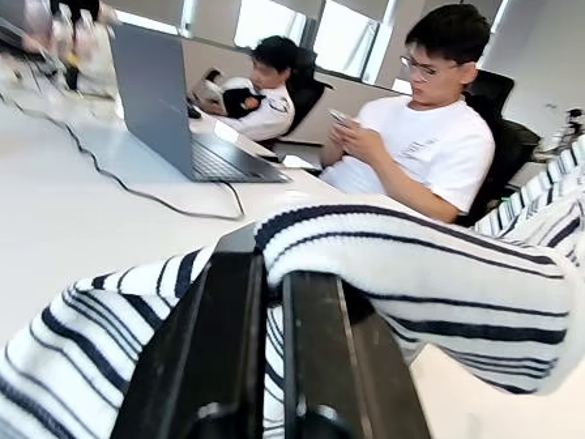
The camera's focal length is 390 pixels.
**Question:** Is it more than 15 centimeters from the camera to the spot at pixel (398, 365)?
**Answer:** nope

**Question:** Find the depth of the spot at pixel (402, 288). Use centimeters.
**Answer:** 8.7

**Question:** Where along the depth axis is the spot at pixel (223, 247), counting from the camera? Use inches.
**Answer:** 3.3

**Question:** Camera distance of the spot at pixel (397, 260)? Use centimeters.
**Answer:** 8.8

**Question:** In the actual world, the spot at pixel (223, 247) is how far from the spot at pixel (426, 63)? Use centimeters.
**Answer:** 101.7

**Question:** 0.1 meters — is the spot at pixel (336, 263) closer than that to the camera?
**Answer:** yep

